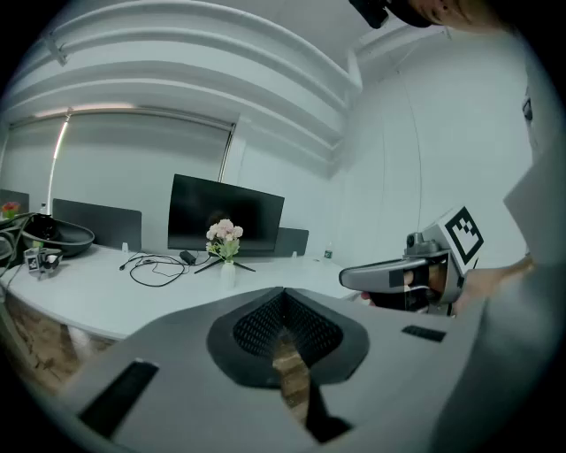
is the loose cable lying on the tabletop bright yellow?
No, it's black.
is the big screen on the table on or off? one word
Off
How far from the camera would you say the spot at (333, 226) is in inches?
Roughly 50.3 inches from the viewpoint.
From the camera, how far is the flowers seen at (223, 233) in inches?
Approximately 19.6 inches.
Along the optical axis, what's the offset from the spot at (223, 165) to the spot at (339, 216) in inches?
13.3 inches behind.
Is the spot at (190, 292) less than 10 inches from the camera? (yes/no)
no
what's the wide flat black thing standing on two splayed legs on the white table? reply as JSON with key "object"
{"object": "monitor"}
